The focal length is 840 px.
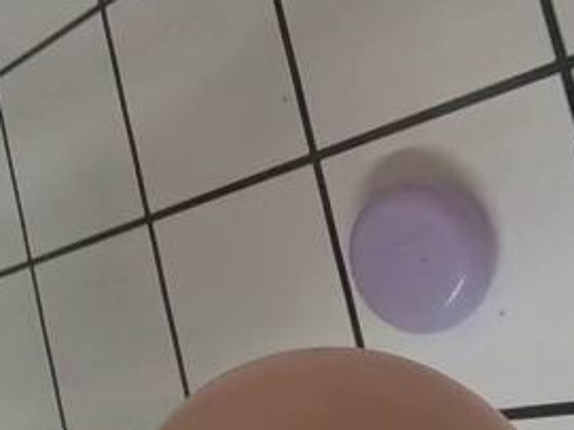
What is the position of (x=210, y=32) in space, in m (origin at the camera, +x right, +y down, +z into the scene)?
(-0.030, -0.074, 0.339)

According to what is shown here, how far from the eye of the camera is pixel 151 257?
375 mm

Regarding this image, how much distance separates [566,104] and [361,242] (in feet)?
0.258

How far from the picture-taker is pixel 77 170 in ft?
1.337

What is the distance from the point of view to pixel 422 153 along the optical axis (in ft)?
0.911

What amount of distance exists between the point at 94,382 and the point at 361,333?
0.550 feet

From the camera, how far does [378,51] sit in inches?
11.27

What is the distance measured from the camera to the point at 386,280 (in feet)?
0.884

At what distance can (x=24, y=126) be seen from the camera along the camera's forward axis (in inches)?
17.11

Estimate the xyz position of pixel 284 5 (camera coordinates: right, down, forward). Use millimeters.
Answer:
(0, -79, 312)

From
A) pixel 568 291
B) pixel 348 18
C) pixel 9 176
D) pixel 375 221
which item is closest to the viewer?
pixel 568 291

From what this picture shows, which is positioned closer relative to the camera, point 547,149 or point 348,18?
point 547,149

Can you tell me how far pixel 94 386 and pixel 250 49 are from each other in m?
0.189

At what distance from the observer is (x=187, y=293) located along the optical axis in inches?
14.25

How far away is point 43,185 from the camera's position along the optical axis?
0.428 meters

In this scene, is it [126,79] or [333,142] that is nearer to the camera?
[333,142]

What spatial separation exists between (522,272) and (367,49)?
0.306 feet

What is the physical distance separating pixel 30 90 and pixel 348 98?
0.201 meters

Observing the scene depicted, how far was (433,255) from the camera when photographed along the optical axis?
0.258 m

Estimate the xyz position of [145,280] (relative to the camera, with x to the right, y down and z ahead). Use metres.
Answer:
(-0.063, 0.029, 0.380)

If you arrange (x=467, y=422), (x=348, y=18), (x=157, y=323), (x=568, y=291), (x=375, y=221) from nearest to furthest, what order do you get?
(x=467, y=422), (x=568, y=291), (x=375, y=221), (x=348, y=18), (x=157, y=323)

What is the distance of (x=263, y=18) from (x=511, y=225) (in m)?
0.127
